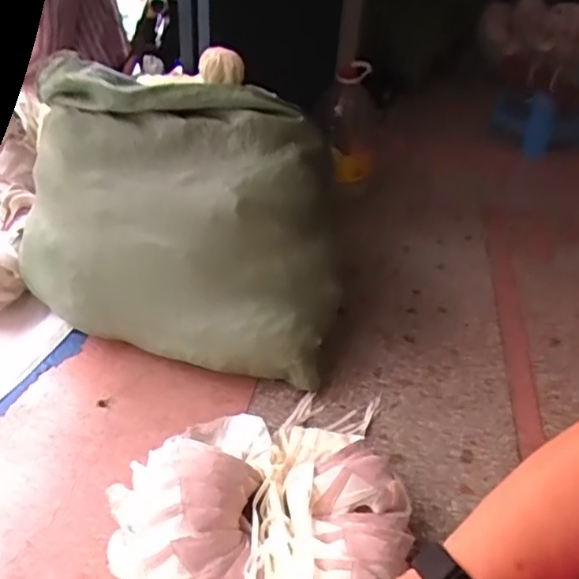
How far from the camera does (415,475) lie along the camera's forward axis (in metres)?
1.071

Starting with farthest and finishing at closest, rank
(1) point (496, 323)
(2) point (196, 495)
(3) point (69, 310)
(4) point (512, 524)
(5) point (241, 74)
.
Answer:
1. (1) point (496, 323)
2. (3) point (69, 310)
3. (5) point (241, 74)
4. (2) point (196, 495)
5. (4) point (512, 524)

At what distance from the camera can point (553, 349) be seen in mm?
1408

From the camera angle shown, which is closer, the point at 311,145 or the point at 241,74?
the point at 241,74

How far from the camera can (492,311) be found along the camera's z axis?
1.516 meters

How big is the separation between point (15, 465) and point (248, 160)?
0.702m

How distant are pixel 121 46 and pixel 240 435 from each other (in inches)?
44.16

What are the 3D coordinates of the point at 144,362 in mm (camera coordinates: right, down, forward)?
(-308, 155, 1231)

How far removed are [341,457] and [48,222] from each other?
775 millimetres

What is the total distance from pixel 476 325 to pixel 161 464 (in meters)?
0.918

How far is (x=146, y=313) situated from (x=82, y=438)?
26.2cm

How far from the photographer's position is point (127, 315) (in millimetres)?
1130

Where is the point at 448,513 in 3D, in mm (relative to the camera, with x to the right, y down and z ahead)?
(279, 392, 1015)

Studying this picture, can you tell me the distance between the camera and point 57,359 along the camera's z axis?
4.070 feet

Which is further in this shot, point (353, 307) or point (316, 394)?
point (353, 307)

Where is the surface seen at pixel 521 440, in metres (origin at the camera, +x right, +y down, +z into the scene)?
(0.463, 0.301, 1.154)

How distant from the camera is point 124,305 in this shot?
43.97 inches

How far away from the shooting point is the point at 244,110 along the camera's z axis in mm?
1060

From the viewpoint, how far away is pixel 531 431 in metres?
1.178

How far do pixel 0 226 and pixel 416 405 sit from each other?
3.608 feet

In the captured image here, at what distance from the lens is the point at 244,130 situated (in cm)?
107.2

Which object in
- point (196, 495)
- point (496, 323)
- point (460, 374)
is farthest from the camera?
point (496, 323)
